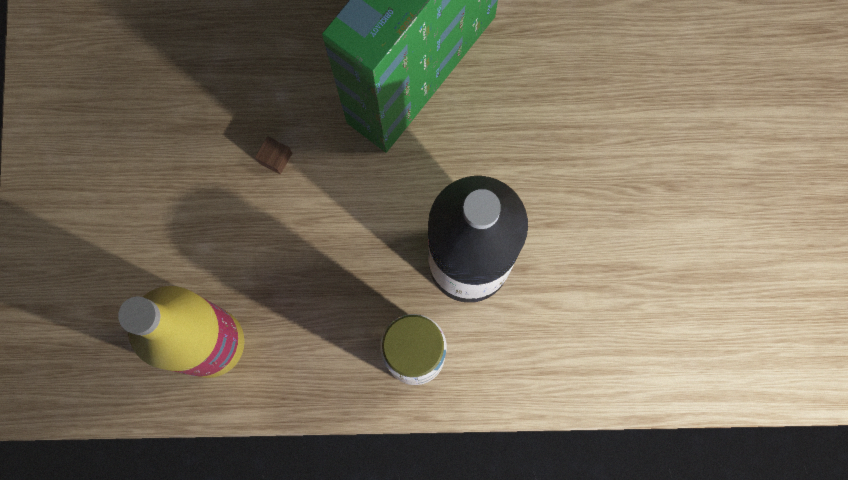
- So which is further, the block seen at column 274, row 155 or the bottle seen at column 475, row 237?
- the block
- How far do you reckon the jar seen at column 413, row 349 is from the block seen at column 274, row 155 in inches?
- 11.4 in
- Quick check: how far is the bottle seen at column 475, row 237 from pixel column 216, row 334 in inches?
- 10.8 in
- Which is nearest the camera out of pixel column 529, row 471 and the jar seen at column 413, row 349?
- the jar seen at column 413, row 349
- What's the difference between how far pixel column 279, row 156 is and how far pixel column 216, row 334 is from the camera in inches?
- 6.4 in
